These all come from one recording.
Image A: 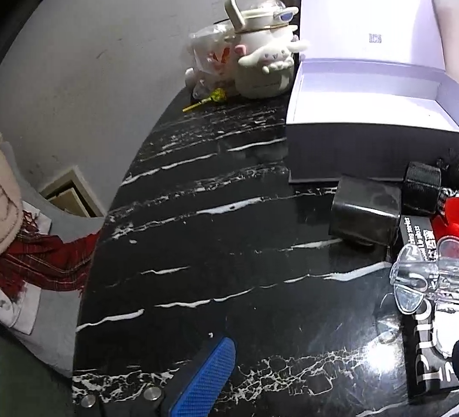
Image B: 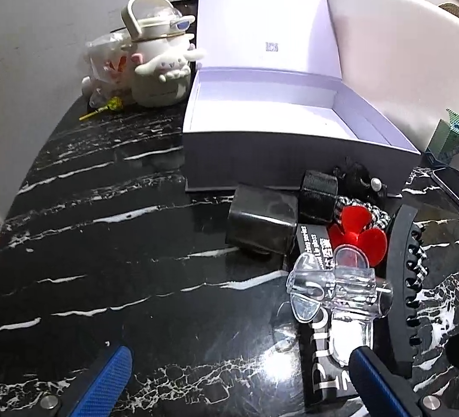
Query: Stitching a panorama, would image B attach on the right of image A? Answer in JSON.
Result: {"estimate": "yes"}
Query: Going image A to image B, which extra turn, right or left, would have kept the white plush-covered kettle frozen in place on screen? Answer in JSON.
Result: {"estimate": "left"}
